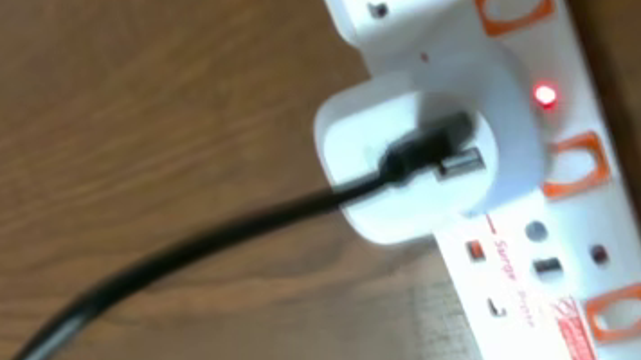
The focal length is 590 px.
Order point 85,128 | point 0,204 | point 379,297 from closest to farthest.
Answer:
point 379,297, point 85,128, point 0,204

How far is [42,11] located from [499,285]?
0.826 ft

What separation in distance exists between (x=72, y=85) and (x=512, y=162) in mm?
235

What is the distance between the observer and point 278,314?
0.292 meters

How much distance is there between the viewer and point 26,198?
354 mm

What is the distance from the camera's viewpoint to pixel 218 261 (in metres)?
0.299

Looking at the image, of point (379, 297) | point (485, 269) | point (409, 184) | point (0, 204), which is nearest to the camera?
point (409, 184)

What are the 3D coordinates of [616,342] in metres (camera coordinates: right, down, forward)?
(0.101, 0.056, 0.189)

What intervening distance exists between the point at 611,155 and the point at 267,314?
0.597 feet

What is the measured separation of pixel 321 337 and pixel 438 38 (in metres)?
0.161

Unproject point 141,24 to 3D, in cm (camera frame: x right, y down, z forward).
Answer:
(-8.0, -7.0, 27.4)

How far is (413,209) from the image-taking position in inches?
6.91

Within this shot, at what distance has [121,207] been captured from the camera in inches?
12.54

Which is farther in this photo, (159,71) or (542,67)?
(159,71)

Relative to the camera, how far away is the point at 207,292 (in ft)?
1.016

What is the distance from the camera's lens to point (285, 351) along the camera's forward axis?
0.298 metres

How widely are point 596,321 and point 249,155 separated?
0.160 meters

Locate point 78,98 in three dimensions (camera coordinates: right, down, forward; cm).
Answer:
(-12.0, -4.1, 30.7)

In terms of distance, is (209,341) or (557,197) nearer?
(557,197)

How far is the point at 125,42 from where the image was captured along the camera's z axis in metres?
0.282

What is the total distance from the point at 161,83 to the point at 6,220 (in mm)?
161

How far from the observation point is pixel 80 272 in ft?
1.158

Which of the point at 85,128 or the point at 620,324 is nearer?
the point at 620,324
